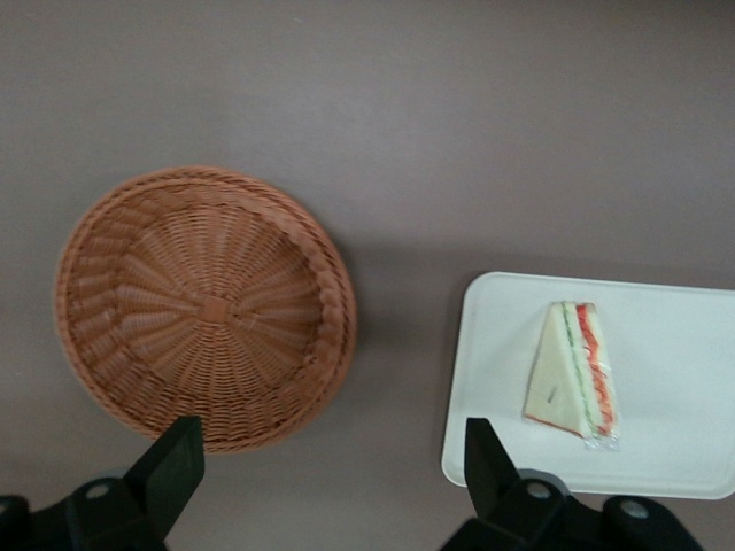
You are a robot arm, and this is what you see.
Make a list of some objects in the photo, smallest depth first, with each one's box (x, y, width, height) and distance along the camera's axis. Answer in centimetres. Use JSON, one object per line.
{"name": "brown wicker basket", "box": [55, 166, 301, 286], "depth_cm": 47.2}
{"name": "white tray", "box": [442, 272, 293, 227], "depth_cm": 51.5}

